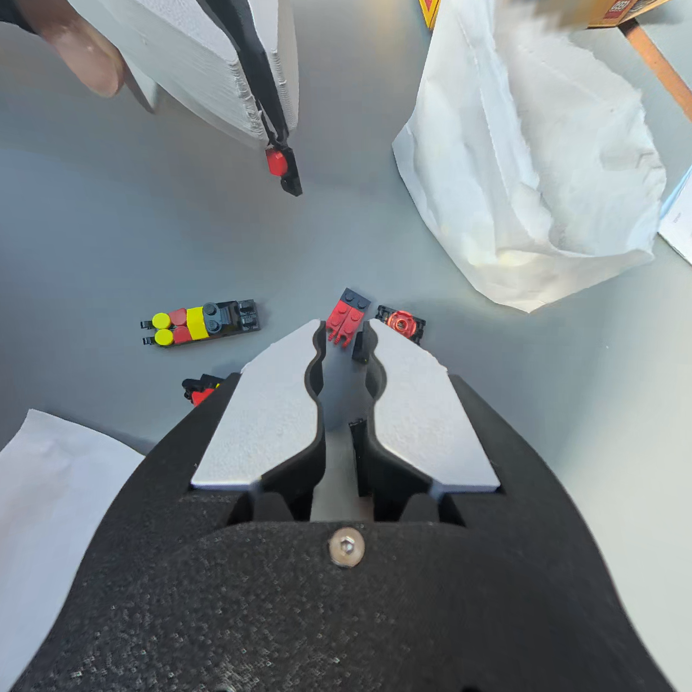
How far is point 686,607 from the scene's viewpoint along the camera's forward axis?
0.571ft

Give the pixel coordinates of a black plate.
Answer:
[382,313]

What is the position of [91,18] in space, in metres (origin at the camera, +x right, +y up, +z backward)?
(-0.066, 0.085, -0.075)

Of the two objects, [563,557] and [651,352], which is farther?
[651,352]

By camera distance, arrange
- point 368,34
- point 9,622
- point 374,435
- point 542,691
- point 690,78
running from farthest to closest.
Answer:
point 690,78, point 368,34, point 9,622, point 374,435, point 542,691

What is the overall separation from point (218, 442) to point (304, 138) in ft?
0.591

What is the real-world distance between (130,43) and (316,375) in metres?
0.104

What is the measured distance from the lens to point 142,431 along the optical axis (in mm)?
142

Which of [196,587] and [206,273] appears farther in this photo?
[206,273]

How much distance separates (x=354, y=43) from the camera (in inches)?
7.32

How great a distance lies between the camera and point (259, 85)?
93 mm

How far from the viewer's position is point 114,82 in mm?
99

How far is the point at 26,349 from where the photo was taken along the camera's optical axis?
0.456ft

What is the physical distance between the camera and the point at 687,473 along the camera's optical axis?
0.184 metres

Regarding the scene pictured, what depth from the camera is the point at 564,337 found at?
7.19 inches

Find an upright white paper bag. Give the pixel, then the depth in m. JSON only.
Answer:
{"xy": [524, 168], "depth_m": 0.095}

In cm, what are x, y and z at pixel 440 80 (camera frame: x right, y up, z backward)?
(4.2, 11.7, -12.7)

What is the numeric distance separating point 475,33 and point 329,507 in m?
0.205

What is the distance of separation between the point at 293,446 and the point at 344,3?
27.3 centimetres
